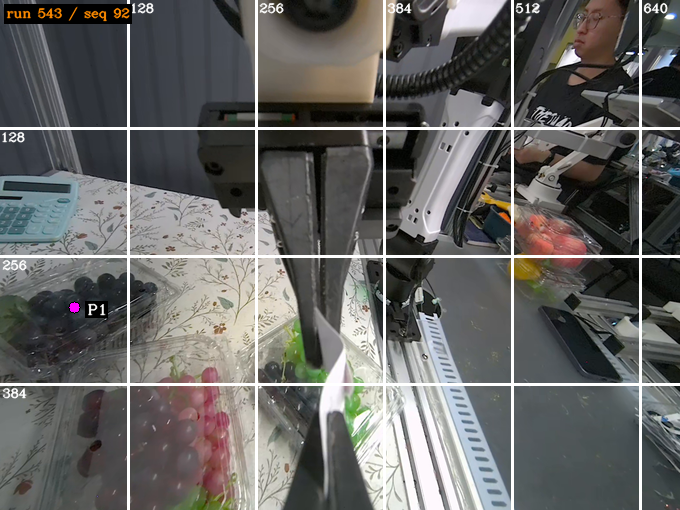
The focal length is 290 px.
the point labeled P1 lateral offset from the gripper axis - left 29.5cm
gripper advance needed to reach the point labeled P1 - 22.2cm
